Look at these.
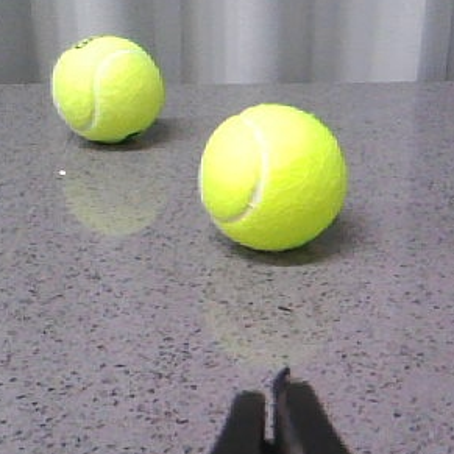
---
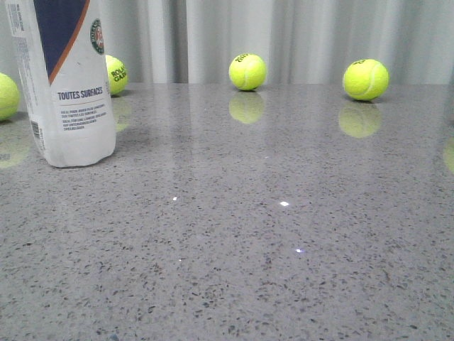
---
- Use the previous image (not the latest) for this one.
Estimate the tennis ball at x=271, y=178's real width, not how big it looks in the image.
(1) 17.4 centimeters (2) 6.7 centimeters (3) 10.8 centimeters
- 2
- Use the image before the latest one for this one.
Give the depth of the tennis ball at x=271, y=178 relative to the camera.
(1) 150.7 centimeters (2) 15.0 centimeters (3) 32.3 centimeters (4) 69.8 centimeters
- 3
